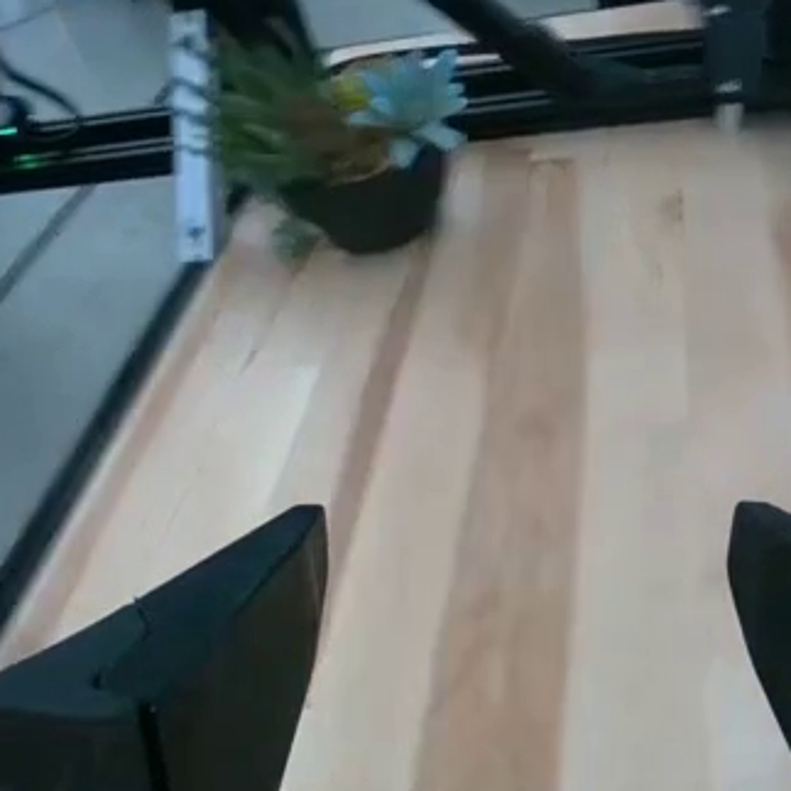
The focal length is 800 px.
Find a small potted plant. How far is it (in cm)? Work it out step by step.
Location: (331, 140)
Opposite edges: (207, 142), (445, 156)
Size in pixels = √((445 − 207)² + (156 − 142)²) = 238 px
Physical size ≈ 12.2 cm
Depth = focal length × physical size ÷ size in pixels = 800 × 12.2 ÷ 238 = 41.0 cm
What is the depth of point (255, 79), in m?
0.398
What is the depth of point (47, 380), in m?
1.817
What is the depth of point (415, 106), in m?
0.391
